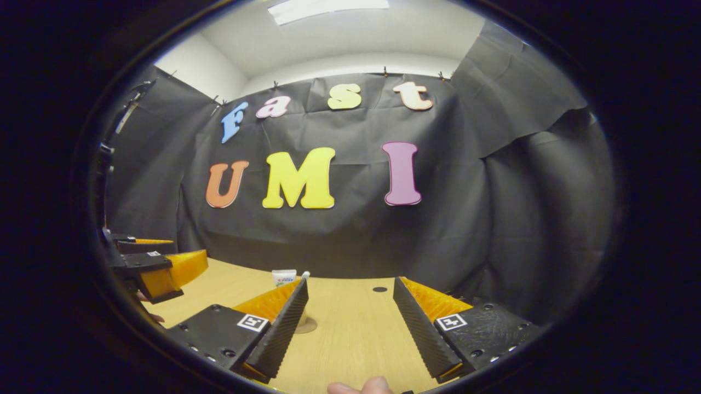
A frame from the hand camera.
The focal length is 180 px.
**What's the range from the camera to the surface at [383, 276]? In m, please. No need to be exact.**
0.70 m from the camera.

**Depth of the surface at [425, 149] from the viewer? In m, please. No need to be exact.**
Close to 0.71 m.

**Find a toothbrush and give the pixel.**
I can't tell, because I don't see any toothbrush.

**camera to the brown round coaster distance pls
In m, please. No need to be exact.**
Approximately 0.31 m.

